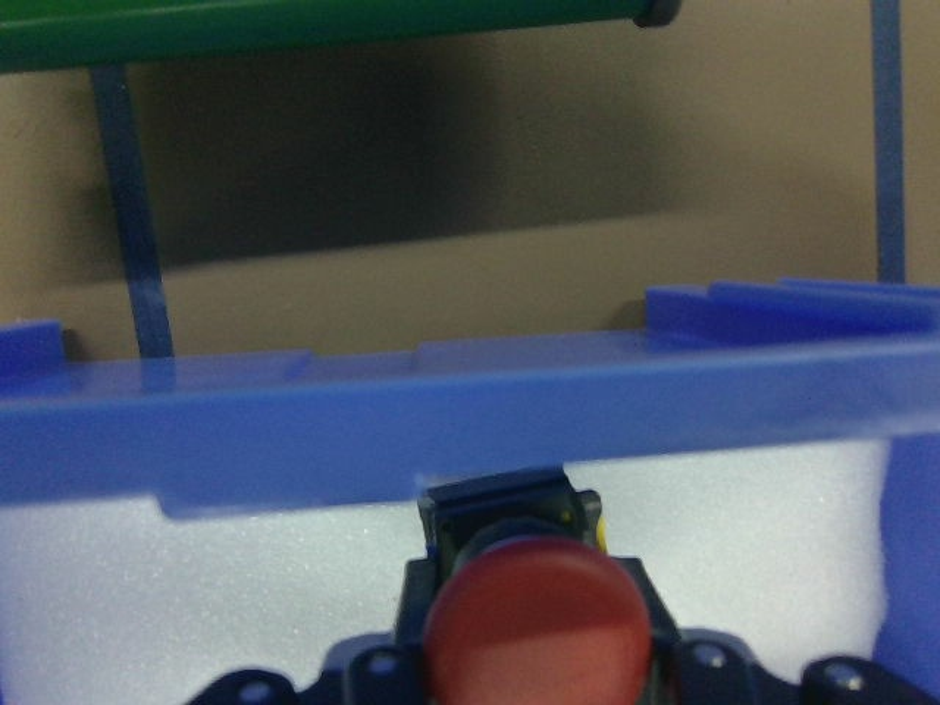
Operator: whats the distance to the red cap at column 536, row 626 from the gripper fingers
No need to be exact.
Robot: 45 mm
